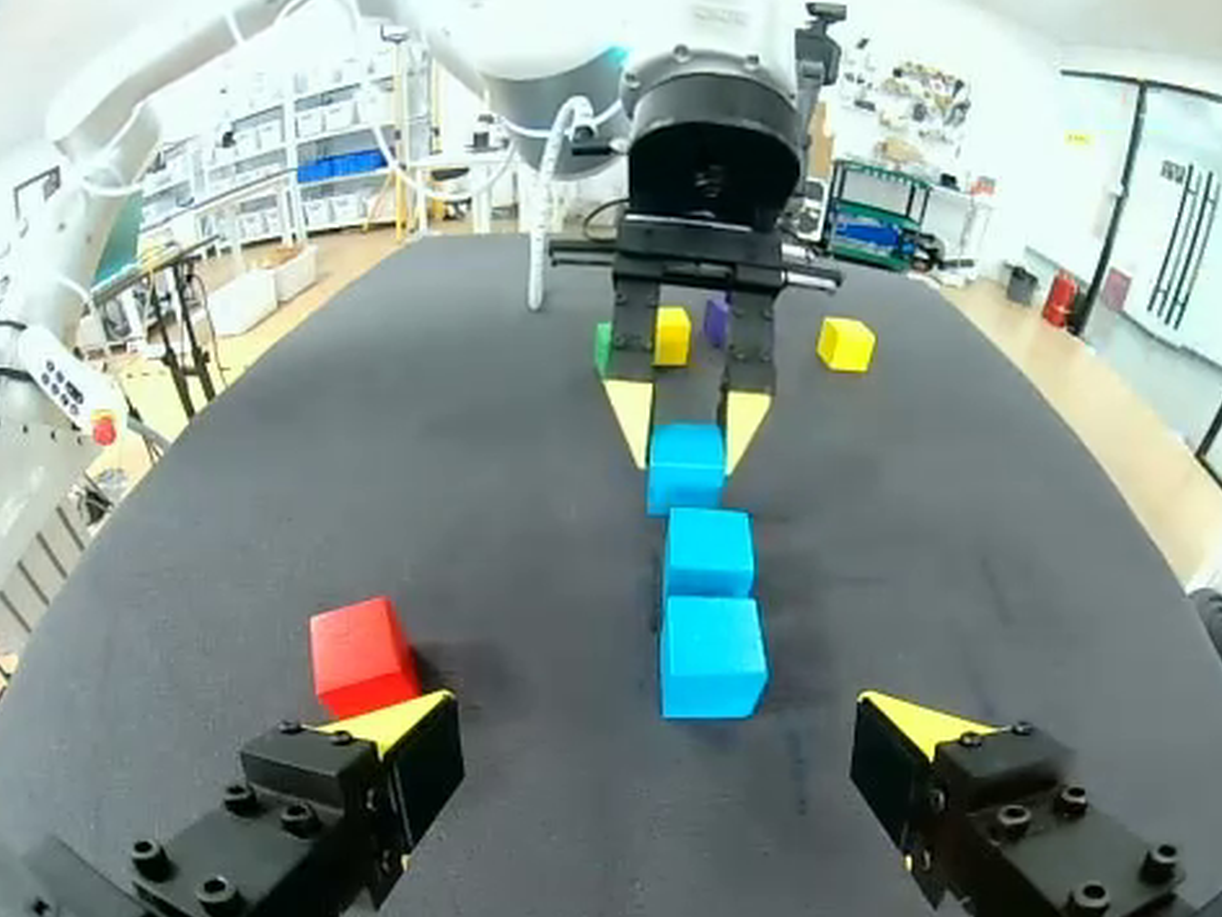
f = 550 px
Would it be wrong to deny that the yellow cube at pixel (847,340) is to the right of the red cube at pixel (358,646), from the camera's perspective? Answer: yes
If the yellow cube at pixel (847,340) were nudged slightly to the left from the camera's view, would the yellow cube at pixel (847,340) and the red cube at pixel (358,646) end up further apart or closer together? Answer: closer together
If the yellow cube at pixel (847,340) and the red cube at pixel (358,646) were lined up directly in front of the lens without changing how far each is from it, which would be at least partly hidden, the red cube at pixel (358,646) or the yellow cube at pixel (847,340)? Answer: the yellow cube
If the yellow cube at pixel (847,340) gets picked up only if it is not closer to the camera than the blue cube at pixel (715,669), does the yellow cube at pixel (847,340) get picked up? Answer: yes
